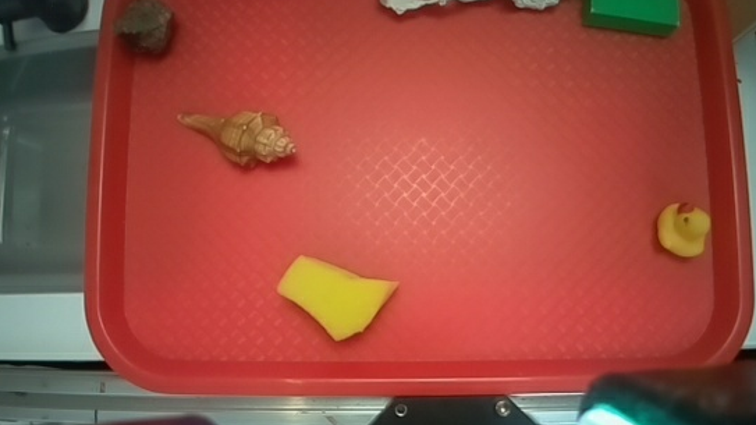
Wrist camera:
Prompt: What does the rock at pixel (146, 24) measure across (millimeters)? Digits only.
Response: 33

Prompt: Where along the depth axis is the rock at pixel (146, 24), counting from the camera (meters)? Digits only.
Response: 0.268

